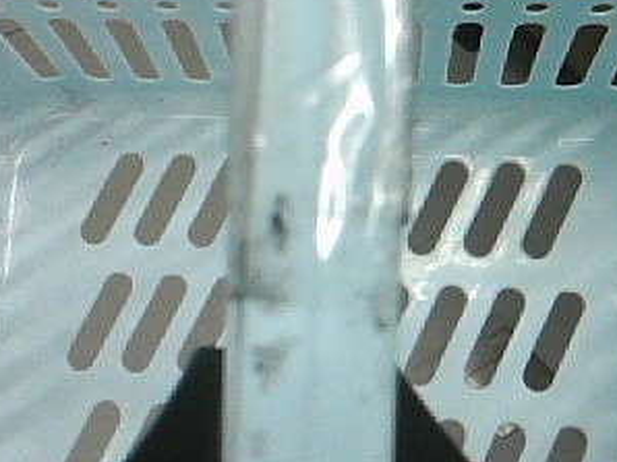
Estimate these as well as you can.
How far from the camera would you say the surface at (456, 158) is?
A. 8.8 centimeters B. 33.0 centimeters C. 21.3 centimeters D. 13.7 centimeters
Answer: B.
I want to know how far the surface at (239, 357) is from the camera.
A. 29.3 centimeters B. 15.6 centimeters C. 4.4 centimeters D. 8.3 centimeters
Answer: D.
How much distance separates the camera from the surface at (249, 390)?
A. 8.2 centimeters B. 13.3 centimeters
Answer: A.
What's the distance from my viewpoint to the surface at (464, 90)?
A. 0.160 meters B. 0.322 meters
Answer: B.
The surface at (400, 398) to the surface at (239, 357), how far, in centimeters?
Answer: 1.7 centimeters
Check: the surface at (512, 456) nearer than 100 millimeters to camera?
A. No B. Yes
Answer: A.
